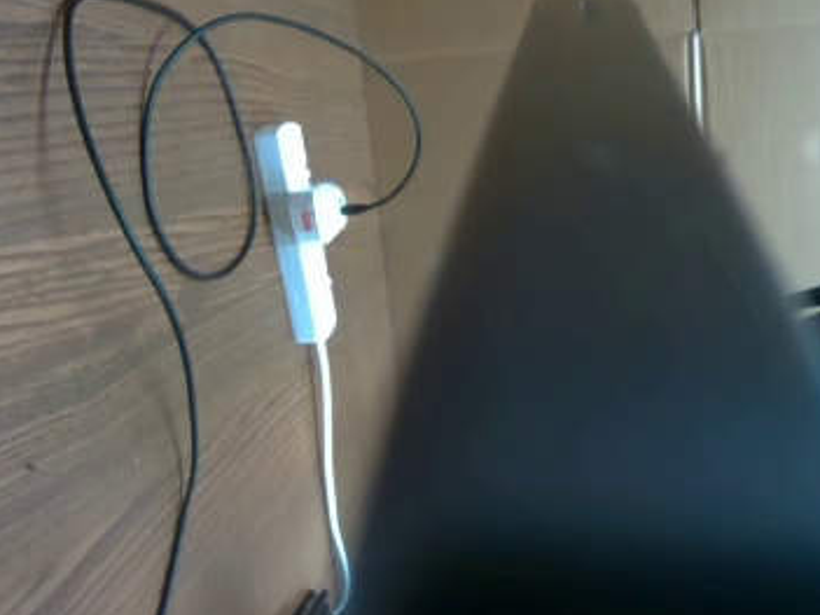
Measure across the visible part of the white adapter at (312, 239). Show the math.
Real span ≈ 20.7 cm
Edges: (289, 122), (331, 333)
Apparent span = √((331 − 289)² + (333 − 122)²) = 215 px
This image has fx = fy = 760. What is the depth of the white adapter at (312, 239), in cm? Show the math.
Distance = focal length × real span / apparent span = 760 × 20.7 / 215 = 73.2 cm
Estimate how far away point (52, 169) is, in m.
0.41
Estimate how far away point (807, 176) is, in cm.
99.8
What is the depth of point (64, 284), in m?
0.41
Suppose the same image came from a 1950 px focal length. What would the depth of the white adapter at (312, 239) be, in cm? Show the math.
Distance = focal length × real span / apparent span = 1950 × 20.7 / 215 = 187.7 cm
